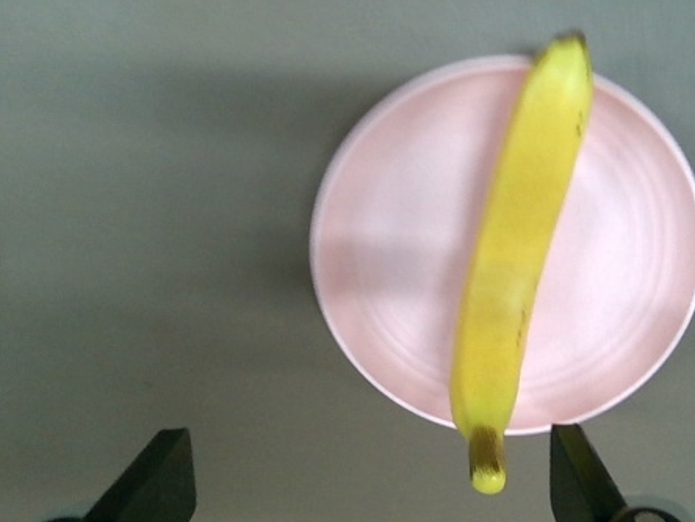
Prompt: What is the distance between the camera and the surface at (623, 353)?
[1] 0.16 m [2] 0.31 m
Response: 2

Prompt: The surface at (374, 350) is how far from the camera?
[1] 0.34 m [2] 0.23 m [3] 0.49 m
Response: 1

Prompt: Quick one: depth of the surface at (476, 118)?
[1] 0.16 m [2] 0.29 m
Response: 2

